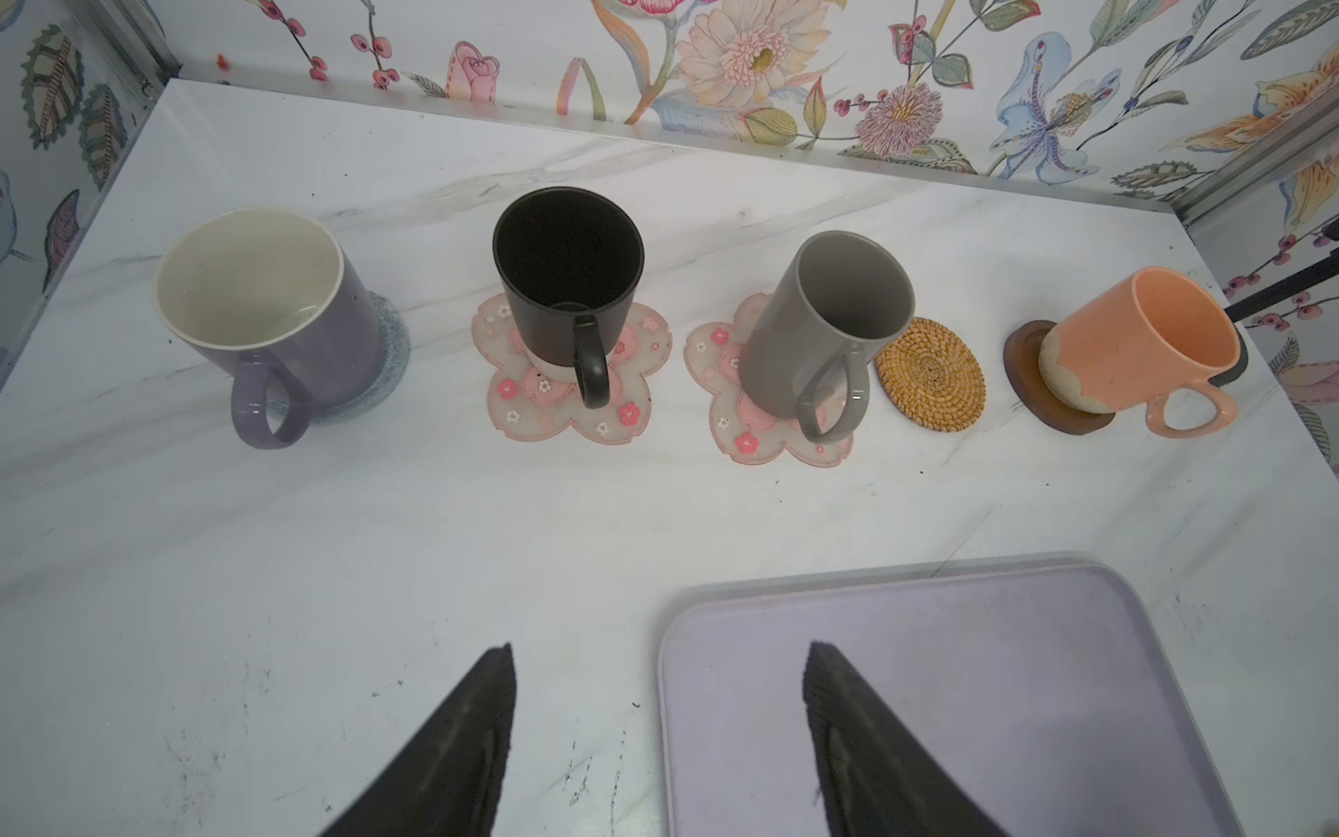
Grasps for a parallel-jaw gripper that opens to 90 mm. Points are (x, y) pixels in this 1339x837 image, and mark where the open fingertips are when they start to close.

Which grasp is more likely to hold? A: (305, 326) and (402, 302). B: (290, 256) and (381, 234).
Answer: A

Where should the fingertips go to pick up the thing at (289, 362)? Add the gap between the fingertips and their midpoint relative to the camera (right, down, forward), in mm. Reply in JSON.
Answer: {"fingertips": [[225, 420], [383, 319]], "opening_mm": 90, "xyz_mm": [-198, -22, 262]}

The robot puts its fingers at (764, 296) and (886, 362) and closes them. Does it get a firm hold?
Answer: Yes

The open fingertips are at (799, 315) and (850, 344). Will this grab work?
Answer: No

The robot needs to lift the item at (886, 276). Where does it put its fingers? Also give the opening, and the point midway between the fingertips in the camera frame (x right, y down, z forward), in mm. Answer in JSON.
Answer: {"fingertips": [[764, 296], [886, 364]], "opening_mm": 90, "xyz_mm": [106, -48, 309]}

